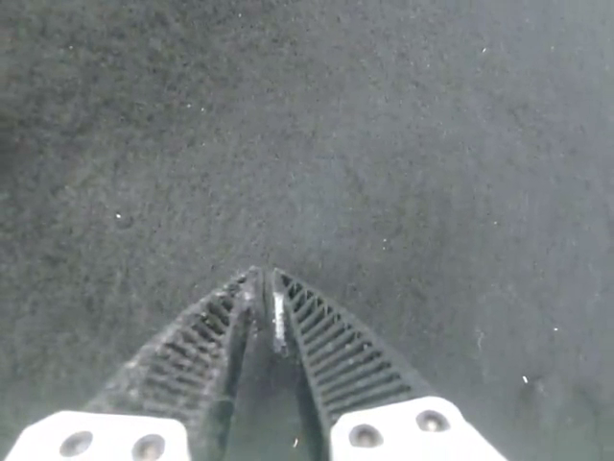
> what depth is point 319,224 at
172mm
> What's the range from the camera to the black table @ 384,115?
191mm
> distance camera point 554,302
206mm
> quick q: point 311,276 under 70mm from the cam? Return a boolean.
False
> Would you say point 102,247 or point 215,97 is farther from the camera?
Point 215,97
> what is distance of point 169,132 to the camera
158mm
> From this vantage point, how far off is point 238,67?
172mm
